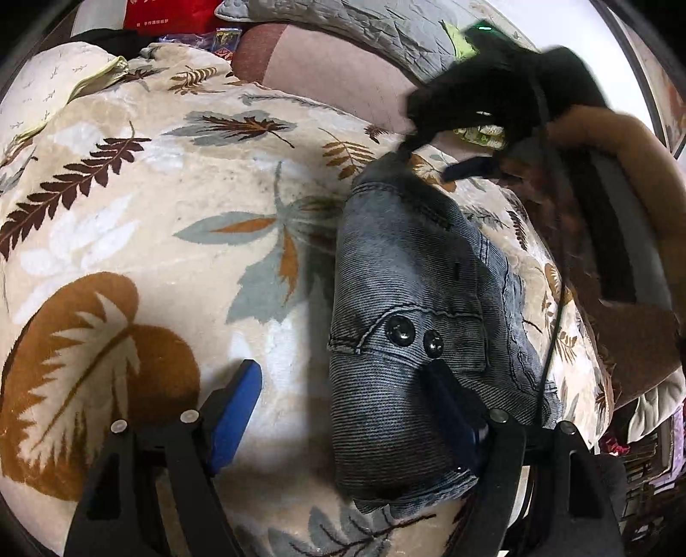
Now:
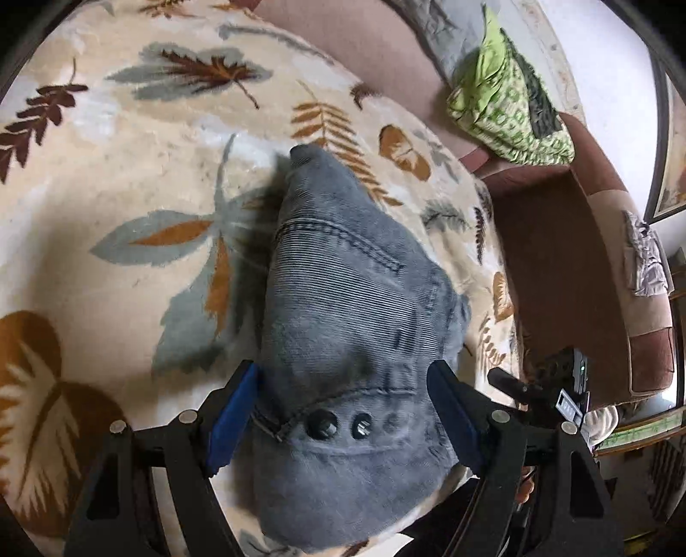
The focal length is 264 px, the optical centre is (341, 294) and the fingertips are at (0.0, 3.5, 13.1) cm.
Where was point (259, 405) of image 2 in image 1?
[334, 329]
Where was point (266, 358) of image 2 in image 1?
[341, 282]
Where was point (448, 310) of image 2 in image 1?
[502, 272]
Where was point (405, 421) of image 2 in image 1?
[478, 343]
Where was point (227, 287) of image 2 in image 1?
[296, 262]
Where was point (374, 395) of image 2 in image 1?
[442, 316]
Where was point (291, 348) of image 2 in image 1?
[364, 267]
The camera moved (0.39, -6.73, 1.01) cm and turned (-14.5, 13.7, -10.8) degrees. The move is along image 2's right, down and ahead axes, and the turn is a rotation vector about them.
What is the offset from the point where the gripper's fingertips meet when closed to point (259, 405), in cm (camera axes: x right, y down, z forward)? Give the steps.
In image 1: (334, 329)
Lens distortion: too large to triangulate
Estimated depth: about 11.1 cm
Right of the camera: about -3.8 cm
Down from the camera: about 5.2 cm
Offset = (right, down, depth) - fingertips = (-3.8, 5.2, 11.1) - (0.0, 3.5, 13.1) = (-3.8, 1.7, -2.0) cm
Would the fingertips close on that exact spot? maybe
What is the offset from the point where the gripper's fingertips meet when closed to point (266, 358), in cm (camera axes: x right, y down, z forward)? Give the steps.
In image 1: (341, 282)
Lens distortion: small
Corrected for the turn = (341, 282) rotated by (14.5, -13.7, 10.8) degrees = (284, 205)
Parallax in y = 205 - 358 = -153 px
Pixels from centre = 205 - 294 = -89 px
Depth = (focal length * move down - pixels from centre * move ahead) / parallax = (264 * (-6.73) - (-89) * 1.01) / (-153) = (-1776.72 - (-89.89)) / (-153) = -1686.83 / (-153) = 11.0 cm
Right of the camera: about -3.3 cm
Down from the camera: about 2.8 cm
Offset = (right, down, depth) - fingertips = (-3.3, 2.8, 11.0) - (0.0, 3.5, 13.1) = (-3.3, -0.7, -2.1) cm
Would the fingertips close on that exact spot? maybe
